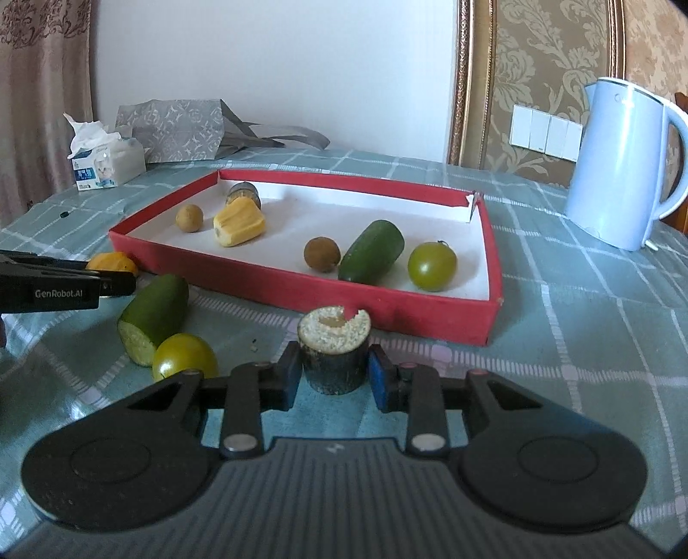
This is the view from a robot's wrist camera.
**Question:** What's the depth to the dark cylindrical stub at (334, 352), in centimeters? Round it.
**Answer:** 13cm

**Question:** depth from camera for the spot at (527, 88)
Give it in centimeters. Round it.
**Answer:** 50cm

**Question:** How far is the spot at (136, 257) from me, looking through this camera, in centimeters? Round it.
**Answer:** 24cm

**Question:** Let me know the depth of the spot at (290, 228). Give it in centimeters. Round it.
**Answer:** 31cm

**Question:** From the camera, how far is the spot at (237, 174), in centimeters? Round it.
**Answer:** 38cm

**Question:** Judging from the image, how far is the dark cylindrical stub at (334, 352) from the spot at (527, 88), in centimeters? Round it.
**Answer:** 69cm

